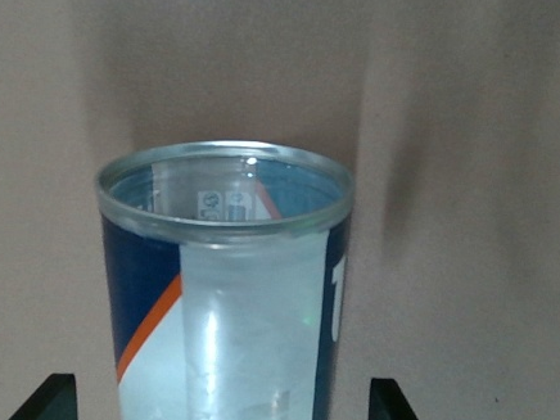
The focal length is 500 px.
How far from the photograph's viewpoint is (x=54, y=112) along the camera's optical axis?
17.6 centimetres

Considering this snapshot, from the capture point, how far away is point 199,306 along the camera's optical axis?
0.387 ft

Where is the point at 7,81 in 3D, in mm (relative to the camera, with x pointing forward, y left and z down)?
(173, 98, -46)

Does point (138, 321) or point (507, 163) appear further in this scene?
point (507, 163)

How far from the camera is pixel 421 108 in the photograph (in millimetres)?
168

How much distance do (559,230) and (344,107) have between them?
0.089 metres

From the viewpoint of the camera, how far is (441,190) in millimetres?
179

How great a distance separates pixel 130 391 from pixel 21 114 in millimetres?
108

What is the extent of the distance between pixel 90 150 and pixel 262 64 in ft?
0.233

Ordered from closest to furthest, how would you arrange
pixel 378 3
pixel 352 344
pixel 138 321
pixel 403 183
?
pixel 138 321, pixel 378 3, pixel 403 183, pixel 352 344

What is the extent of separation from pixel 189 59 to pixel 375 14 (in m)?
0.062

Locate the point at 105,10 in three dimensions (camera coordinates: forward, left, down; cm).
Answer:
(16.2, 5.8, -6.6)

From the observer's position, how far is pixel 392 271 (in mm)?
192

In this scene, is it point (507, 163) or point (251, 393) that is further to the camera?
point (507, 163)

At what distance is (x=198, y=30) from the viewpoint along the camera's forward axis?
16.3 cm

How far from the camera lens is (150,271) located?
0.118 m

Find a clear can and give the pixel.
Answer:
[221,341]

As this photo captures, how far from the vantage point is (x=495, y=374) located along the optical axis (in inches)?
8.12
